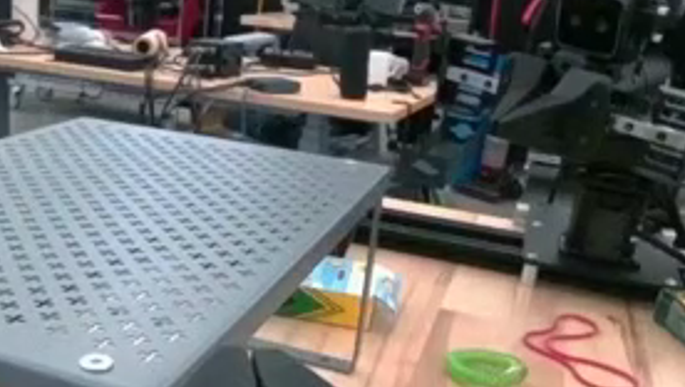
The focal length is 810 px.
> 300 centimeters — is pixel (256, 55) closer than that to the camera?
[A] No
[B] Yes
B
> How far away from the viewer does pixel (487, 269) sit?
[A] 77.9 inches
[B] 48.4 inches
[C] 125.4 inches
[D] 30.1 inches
D
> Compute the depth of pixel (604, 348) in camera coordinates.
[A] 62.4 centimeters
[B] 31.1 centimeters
A
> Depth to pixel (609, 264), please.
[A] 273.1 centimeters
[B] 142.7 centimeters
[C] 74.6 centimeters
C
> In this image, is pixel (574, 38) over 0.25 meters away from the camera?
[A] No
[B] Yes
B
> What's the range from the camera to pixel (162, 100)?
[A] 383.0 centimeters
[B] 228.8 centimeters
B
